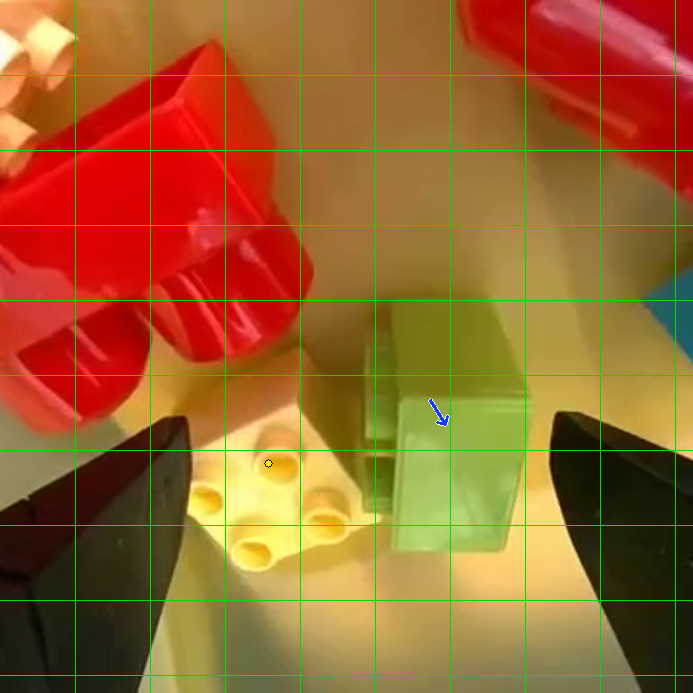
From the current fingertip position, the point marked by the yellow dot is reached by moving 2.1 cm to the left, 0.4 cm down and 0.2 cm forward.
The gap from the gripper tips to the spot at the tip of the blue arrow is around 1.9 cm.
